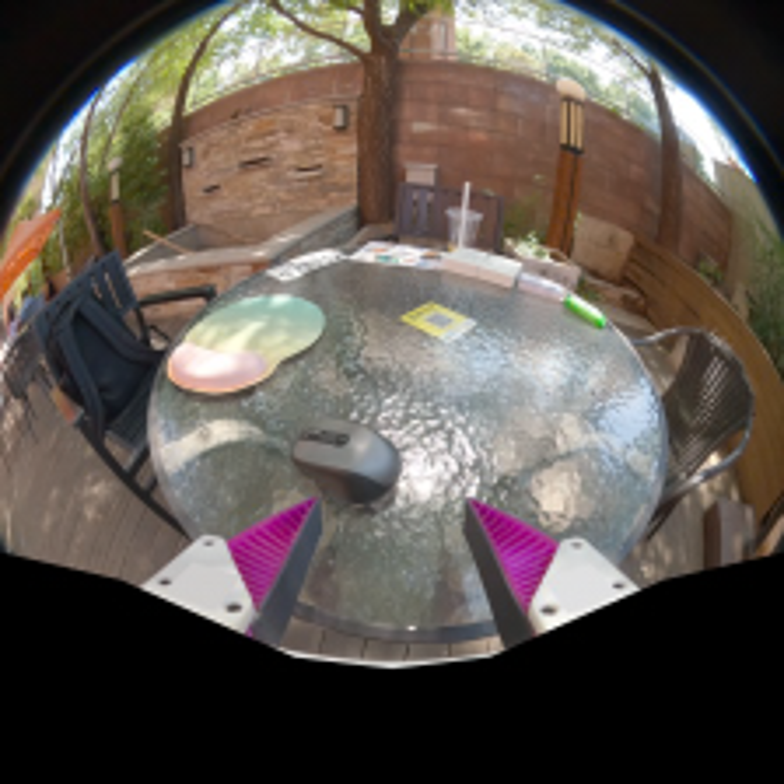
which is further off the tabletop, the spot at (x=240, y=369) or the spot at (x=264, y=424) spot at (x=240, y=369)
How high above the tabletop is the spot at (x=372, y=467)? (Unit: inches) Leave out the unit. 1.2
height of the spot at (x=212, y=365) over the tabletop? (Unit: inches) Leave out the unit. 1.0
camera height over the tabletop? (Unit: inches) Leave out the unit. 8.7
